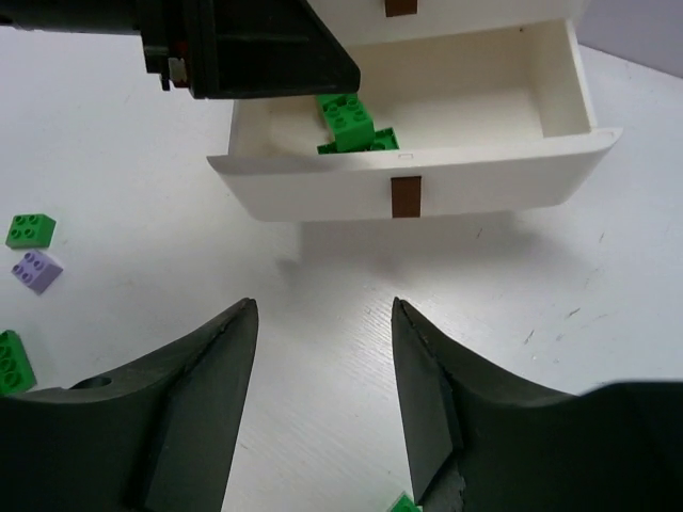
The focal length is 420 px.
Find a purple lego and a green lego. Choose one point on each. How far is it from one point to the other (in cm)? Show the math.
Purple lego: at (36, 271), depth ~ 42.6 cm
Green lego: at (32, 229), depth ~ 44.3 cm
Gap across the image ~ 4.7 cm
Depth gap = 44.3 - 42.6 = 1.7 cm
Straight-line distance = sqrt(gap across the image**2 + depth gap**2) = sqrt(4.7**2 + 1.7**2) = 5.0 cm
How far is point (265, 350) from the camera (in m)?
0.38
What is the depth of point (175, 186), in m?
0.46
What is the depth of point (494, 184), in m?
0.29
